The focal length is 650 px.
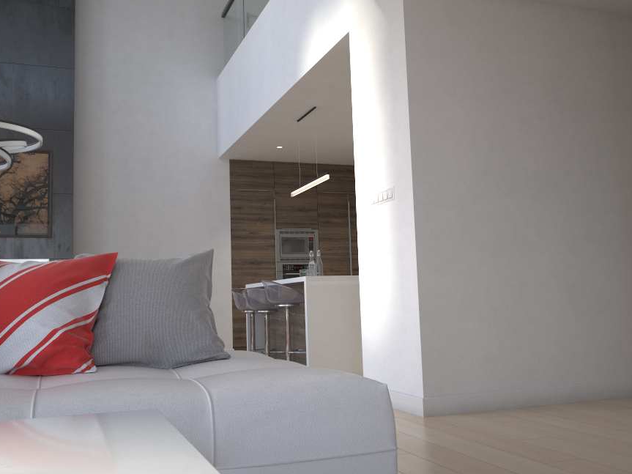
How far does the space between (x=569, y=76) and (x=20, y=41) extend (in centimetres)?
593

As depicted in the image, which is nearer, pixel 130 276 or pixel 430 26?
pixel 130 276

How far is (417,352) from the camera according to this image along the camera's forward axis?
363 cm

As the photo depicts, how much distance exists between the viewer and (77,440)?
91 cm

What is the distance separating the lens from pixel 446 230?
12.3ft

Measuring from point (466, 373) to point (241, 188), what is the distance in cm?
517

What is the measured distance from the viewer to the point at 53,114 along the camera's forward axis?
7.26 metres

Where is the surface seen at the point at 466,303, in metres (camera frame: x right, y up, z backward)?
(0.85, -0.38, -3.74)

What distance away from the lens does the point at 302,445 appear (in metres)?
1.65

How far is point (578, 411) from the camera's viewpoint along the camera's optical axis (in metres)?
3.61

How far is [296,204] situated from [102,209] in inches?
97.2

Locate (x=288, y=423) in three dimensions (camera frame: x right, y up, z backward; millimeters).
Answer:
(-69, -471, -1651)

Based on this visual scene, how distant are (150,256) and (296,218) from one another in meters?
1.96

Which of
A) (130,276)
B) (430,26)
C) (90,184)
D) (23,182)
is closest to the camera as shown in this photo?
(130,276)

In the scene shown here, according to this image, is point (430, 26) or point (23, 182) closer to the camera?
point (430, 26)

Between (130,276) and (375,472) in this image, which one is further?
(130,276)

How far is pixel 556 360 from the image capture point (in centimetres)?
392

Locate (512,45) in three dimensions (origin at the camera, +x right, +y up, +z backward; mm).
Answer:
(1223, 1193, -4066)

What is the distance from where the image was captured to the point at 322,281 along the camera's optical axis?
17.5 feet

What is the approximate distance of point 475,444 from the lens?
9.36 feet

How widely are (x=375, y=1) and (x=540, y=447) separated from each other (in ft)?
9.20

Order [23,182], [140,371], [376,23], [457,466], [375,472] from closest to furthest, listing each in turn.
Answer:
[375,472] < [140,371] < [457,466] < [376,23] < [23,182]

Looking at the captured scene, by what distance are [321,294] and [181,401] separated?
373cm
